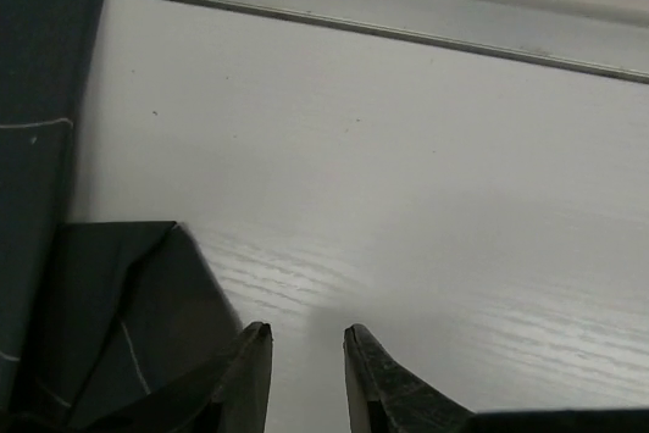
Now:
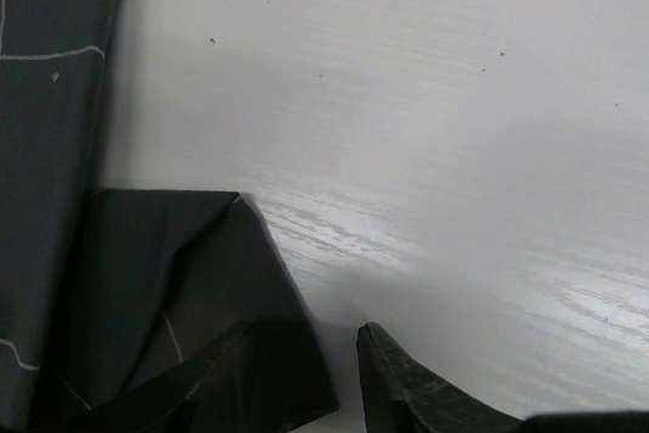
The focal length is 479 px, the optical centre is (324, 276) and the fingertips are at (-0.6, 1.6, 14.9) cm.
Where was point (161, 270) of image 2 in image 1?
[117, 283]
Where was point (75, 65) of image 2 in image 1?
[49, 132]
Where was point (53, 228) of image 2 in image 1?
[31, 254]
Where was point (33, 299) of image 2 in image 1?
[15, 309]
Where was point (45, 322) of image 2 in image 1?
[24, 327]
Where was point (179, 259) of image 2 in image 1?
[131, 274]
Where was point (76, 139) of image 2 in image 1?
[50, 187]
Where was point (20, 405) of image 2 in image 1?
[2, 396]
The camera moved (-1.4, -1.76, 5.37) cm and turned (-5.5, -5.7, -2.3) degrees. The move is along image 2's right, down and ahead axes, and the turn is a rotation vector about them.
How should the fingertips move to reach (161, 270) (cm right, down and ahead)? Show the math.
Match in image 1: (117, 283)
Lens distortion: small
Corrected for the turn = (117, 283) rotated by (5.5, 5.7, 2.3) degrees = (172, 230)
Shift in y = 230 - 270 = -40 px
Pixels from centre = 230 - 276 = -46 px
Depth = (focal length · move down - pixels from centre · move ahead) / shift = (479 · (-1.76) - (-46) · 5.37) / (-40) = (-843.04 - (-247.02)) / (-40) = -596.02 / (-40) = 14.9 cm
Right of the camera = (x - centre x) · depth / focal length = (161 - 324) · 14.9 / 479 = -5.1 cm
Down from the camera = (y - centre y) · depth / focal length = (270 - 276) · 14.9 / 479 = -0.2 cm
Offset = (right, down, depth) - fingertips = (-5.1, -0.2, 14.9) - (-0.6, 1.6, 14.9) = (-4.5, -1.8, 0.0) cm
Is that point where the fingertips would close? maybe
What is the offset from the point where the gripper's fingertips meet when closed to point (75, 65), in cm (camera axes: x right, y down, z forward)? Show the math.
Match in image 1: (49, 132)
Lens distortion: small
Corrected for the turn = (49, 132) rotated by (5.5, 5.7, 2.3) degrees = (108, 79)
Shift in x = 108 - 75 = 33 px
Pixels from centre = 108 - 324 = -216 px
Depth = (focal length · move right - pixels from centre · move ahead) / shift = (479 · (-1.4) - (-216) · 5.37) / 33 = (-670.6 - (-1159.92)) / 33 = 489.32 / 33 = 14.8 cm
Right of the camera = (x - centre x) · depth / focal length = (75 - 324) · 14.8 / 479 = -7.7 cm
Down from the camera = (y - centre y) · depth / focal length = (65 - 276) · 14.8 / 479 = -6.5 cm
Offset = (right, down, depth) - fingertips = (-7.7, -6.5, 14.8) - (-0.6, 1.6, 14.9) = (-7.1, -8.1, -0.1) cm
Is that point where the fingertips would close? no
